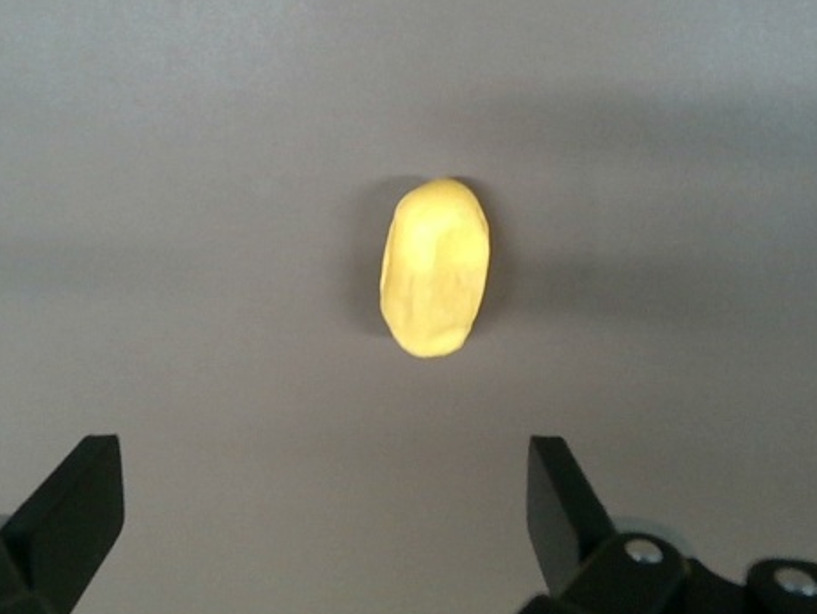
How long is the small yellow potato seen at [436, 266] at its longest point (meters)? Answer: 0.090 meters.
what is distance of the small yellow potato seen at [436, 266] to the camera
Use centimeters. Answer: 32.4 centimeters.
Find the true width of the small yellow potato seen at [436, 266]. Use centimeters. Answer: 5.1 centimeters.
